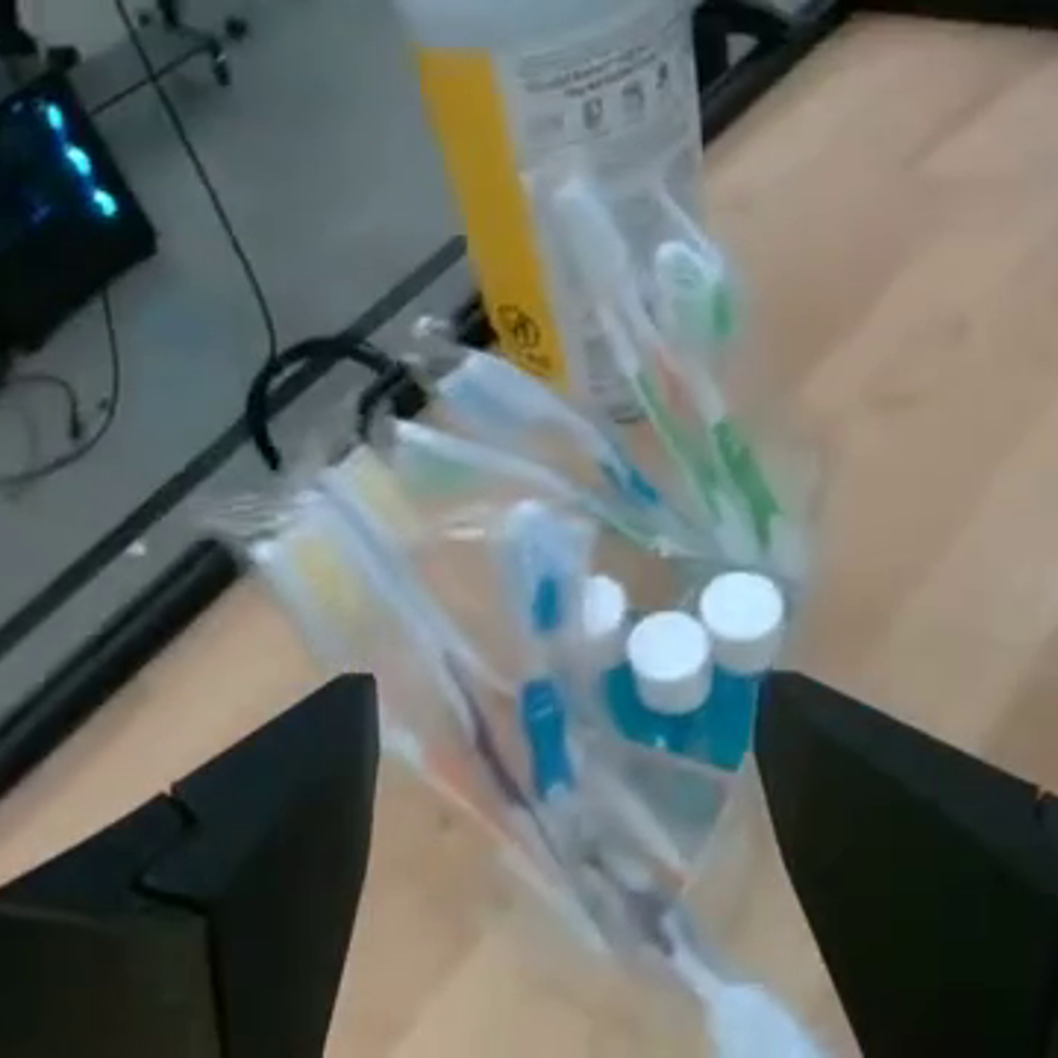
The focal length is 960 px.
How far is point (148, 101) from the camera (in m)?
3.092
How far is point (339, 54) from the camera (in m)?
2.938
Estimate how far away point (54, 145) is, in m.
2.216
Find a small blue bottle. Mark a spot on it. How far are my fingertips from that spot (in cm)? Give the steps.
Where the fingertips would meet: at (563, 705), depth ≈ 11.0 cm
Small blue bottle: at (745, 606), depth ≈ 26.1 cm
Ahead = object depth − fingertip depth = 26.1 − 11.0 = 15.1 cm
Right of the fingertips ≈ 6.4 cm
Down from the fingertips ≈ 0.0 cm
Distance = √(ahead² + right² + down²) = √(15.1² + 6.4² + 0.0²) = 16.4 cm
